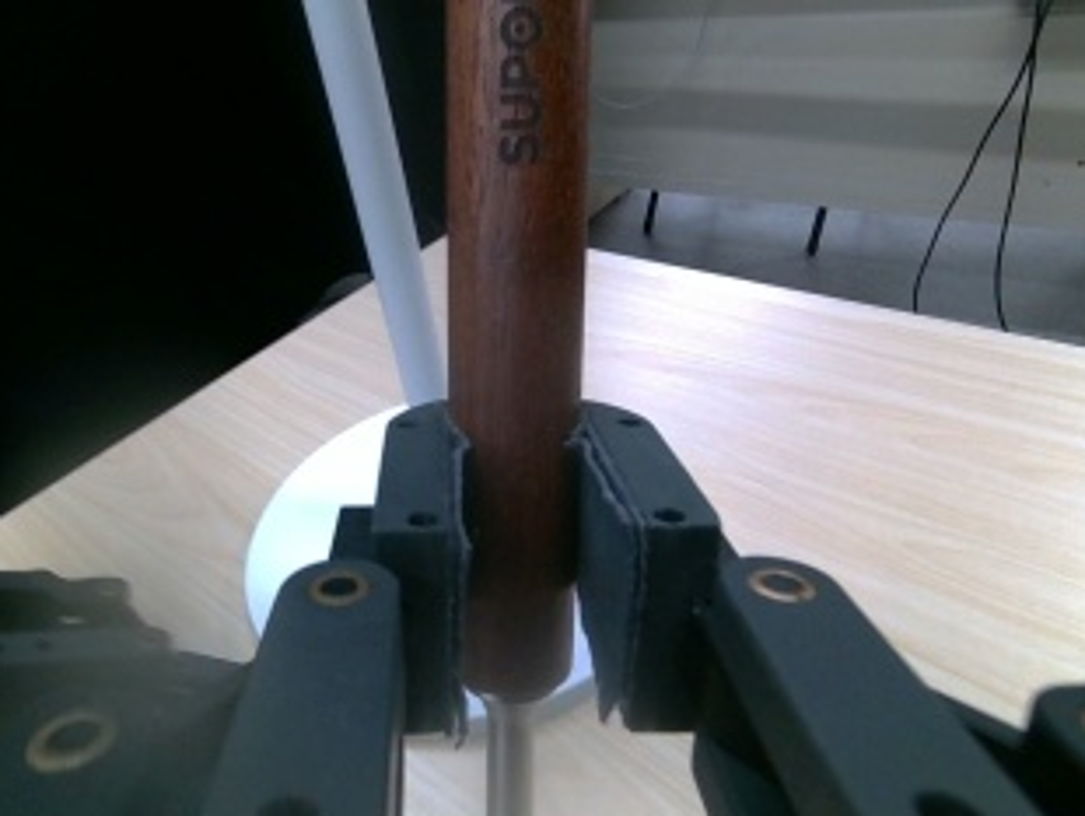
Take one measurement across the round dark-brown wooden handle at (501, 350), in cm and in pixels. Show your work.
Physical span ≈ 1.6 cm
Opposite edges: (449, 350), (579, 350)
Span in the image = 579 - 449 = 130 px
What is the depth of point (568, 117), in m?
0.084
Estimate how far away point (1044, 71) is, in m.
1.059
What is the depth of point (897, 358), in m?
0.404
